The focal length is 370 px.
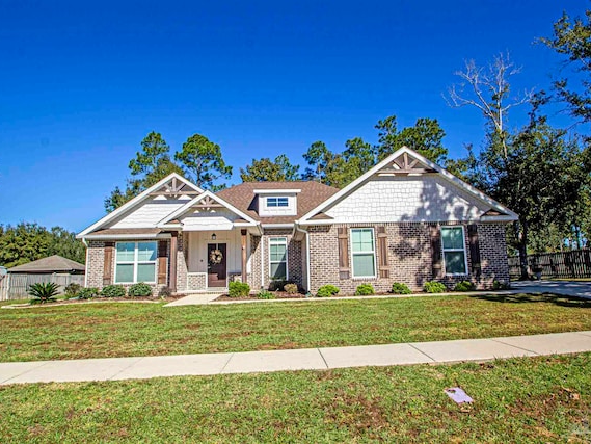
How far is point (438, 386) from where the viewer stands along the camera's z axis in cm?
420

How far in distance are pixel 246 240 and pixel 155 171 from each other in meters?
23.6

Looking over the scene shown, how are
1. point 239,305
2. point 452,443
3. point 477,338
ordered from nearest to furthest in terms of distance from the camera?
point 452,443, point 477,338, point 239,305

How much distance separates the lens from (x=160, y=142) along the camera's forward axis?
36604mm

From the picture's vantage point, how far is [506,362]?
4.97 metres

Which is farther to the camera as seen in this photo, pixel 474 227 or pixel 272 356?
pixel 474 227

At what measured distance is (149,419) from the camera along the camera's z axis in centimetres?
349

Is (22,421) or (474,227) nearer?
(22,421)

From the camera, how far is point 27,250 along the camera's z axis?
147ft

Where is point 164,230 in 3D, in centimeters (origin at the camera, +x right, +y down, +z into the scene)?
(-595, 38, 1653)

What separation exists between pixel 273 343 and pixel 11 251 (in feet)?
168

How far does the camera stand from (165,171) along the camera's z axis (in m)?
35.7

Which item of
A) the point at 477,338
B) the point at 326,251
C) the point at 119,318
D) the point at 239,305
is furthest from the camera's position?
the point at 326,251

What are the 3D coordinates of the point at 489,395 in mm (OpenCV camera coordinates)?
(2047, 1831, 3949)

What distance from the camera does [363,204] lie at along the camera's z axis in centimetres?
1505

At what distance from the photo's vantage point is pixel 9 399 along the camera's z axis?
4.10m

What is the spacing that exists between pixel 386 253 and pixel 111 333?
34.0 feet

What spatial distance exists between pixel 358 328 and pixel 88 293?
1284 centimetres

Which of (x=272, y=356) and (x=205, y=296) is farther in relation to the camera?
(x=205, y=296)

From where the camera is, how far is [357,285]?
1449 cm

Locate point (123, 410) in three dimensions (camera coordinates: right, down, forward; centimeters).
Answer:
(-178, 193, 373)

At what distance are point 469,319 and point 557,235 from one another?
40.4 meters

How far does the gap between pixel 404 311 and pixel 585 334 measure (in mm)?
3747
